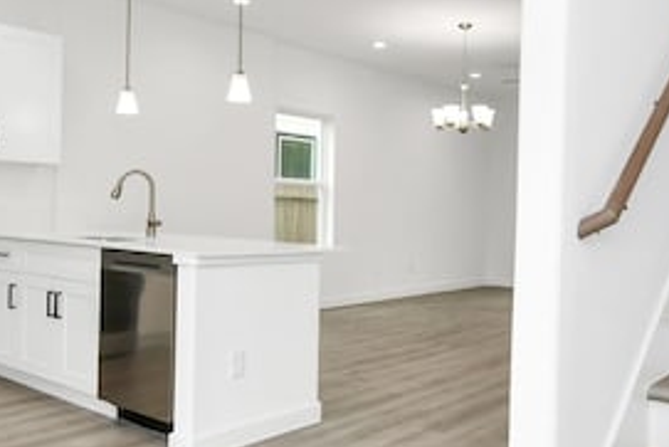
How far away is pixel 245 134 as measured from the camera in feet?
23.8

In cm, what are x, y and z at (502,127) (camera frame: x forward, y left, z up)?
(1058, -257, 146)

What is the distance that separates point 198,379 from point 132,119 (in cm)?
357

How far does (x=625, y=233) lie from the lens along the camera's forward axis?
78.0 inches

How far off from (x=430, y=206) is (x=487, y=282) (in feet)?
6.06

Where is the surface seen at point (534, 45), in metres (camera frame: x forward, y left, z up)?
(1.71, -0.50, 0.44)

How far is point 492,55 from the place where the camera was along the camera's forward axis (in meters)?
7.93

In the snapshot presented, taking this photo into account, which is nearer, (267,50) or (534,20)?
(534,20)

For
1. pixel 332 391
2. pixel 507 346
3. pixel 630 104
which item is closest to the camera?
pixel 630 104

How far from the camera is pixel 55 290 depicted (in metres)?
4.26

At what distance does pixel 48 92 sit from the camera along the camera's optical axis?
5.37 m

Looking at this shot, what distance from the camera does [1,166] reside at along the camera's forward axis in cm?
548

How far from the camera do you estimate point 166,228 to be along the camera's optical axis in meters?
6.63

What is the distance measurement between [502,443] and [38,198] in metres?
4.02

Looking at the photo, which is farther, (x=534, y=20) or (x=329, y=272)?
(x=329, y=272)

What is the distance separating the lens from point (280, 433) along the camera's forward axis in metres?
3.68

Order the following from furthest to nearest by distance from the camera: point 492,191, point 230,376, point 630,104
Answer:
point 492,191 → point 230,376 → point 630,104

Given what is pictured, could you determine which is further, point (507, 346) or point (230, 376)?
point (507, 346)

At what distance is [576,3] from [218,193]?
221 inches

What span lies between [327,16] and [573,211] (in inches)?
204

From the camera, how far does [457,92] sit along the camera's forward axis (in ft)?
32.9

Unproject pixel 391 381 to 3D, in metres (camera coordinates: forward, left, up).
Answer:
(4.79, -0.40, -1.06)

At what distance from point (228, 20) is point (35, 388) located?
12.5ft
